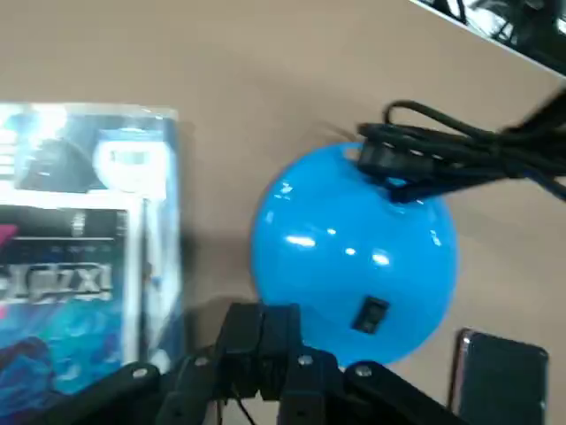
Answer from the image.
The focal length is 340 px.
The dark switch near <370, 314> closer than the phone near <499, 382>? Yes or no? Yes
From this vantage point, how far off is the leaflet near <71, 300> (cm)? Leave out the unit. 15.8
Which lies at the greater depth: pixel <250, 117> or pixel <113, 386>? pixel <250, 117>
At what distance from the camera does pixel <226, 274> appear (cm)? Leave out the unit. 19.4
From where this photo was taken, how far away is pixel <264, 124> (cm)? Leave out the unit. 21.2
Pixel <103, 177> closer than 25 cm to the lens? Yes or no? Yes
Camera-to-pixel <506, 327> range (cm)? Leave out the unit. 24.3
